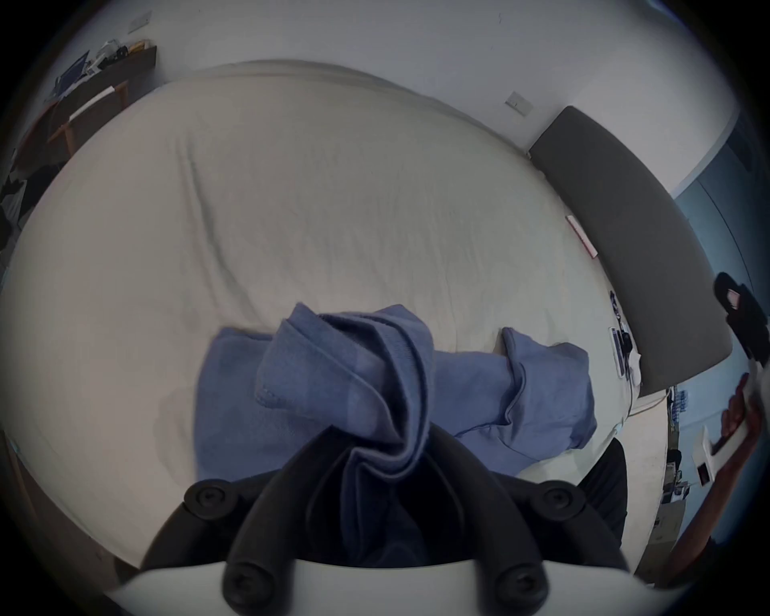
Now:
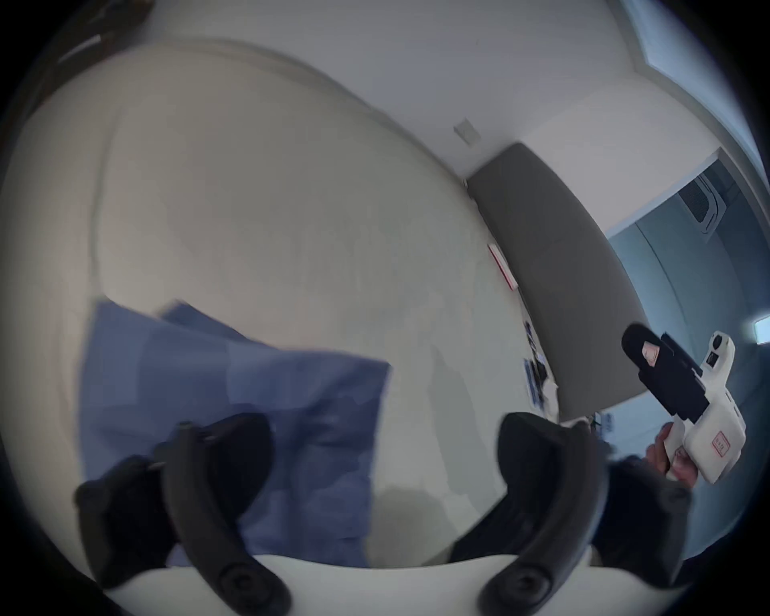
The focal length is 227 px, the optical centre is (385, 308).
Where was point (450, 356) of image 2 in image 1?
[557, 327]
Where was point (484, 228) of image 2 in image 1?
[556, 198]
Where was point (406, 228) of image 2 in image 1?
[500, 209]
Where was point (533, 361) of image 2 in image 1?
[619, 330]
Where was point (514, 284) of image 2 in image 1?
[594, 252]
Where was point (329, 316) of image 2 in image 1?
[468, 297]
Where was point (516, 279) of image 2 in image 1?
[595, 247]
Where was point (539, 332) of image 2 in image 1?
[621, 300]
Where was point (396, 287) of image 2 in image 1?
[508, 266]
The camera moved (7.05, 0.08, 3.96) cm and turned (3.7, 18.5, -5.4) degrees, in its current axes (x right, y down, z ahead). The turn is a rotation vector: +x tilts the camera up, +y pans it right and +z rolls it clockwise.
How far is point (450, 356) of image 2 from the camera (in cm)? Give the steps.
Same point in image 1: (557, 327)
Lens distortion: too large to triangulate
Depth ~ 35.4 cm
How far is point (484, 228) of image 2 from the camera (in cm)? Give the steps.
Same point in image 1: (556, 198)
Lens distortion: too large to triangulate
Depth ~ 103.3 cm
